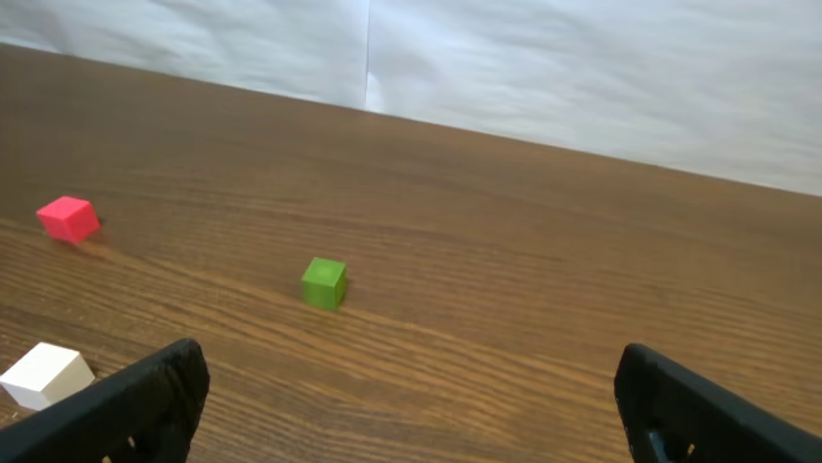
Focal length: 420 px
To get my fingers lined up with the white cube at pixel (49, 373), which way and how far do I move sideways? Answer: 7.9 inches to the left
To get my fingers lined up with the green cube at pixel (324, 282), which way and how far do I move sideways? Answer: 2.6 inches to the left
To get my fingers lined up with the red cube at pixel (69, 220), which way and how far do I move sideways? Answer: 11.3 inches to the left
vertical offset of the white cube at pixel (49, 373) from the tool axis in the tool frame? Answer: 4.0 inches down
The white cube at pixel (49, 373) — depth? Answer: 9.1 inches
Given the gripper's current pointing direction, how far ahead of the fingertips is the red cube at pixel (69, 220)? Answer: 9.2 inches
